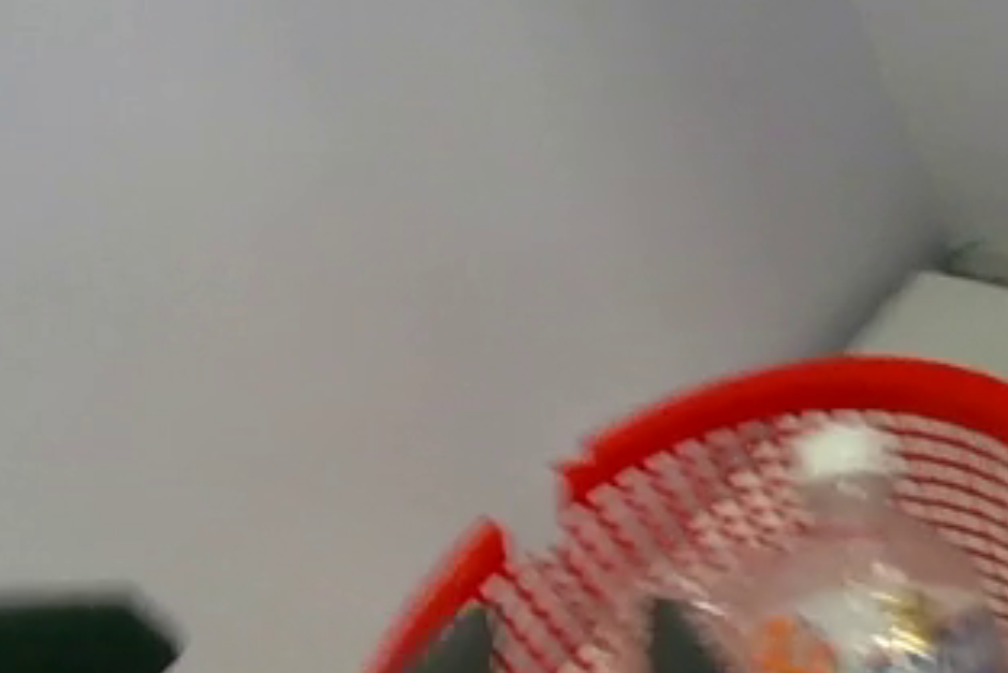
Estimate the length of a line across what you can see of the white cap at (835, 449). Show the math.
True size ≈ 3.0 cm
Endpoints: (793, 454), (889, 444)
Size in pixels = √((889 − 793)² + (454 − 444)²) = 97 px
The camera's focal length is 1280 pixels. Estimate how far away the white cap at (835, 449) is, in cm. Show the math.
Distance = focal length × true size / size in pixels = 1280 × 3.0 / 97 = 39.6 cm
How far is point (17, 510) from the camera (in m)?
0.505
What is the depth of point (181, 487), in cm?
54.3
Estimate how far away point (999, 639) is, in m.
0.358
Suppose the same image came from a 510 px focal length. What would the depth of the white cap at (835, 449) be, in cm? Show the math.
Distance = focal length × true size / size in pixels = 510 × 3.0 / 97 = 15.8 cm
